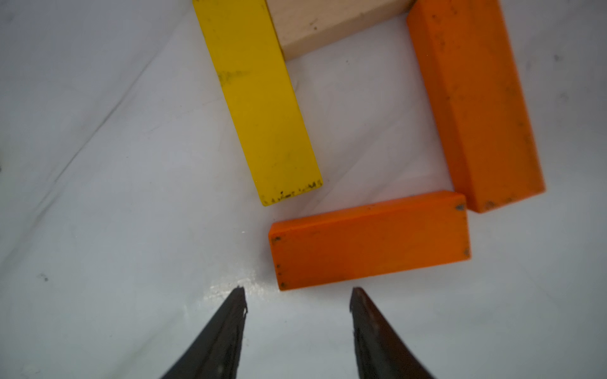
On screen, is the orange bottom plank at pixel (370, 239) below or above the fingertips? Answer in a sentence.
In the photo, the orange bottom plank at pixel (370, 239) is above the fingertips.
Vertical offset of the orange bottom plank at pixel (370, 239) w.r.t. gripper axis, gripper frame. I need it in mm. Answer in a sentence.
It's 21mm up.
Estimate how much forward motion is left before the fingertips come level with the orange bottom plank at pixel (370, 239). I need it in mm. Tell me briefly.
Estimated 15mm.
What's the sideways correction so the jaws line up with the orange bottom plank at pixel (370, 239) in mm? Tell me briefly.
Approximately 34mm right.
